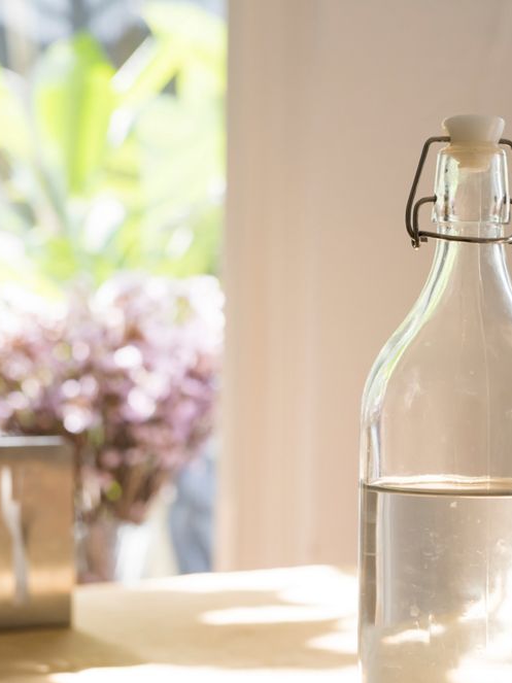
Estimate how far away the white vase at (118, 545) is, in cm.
292.0
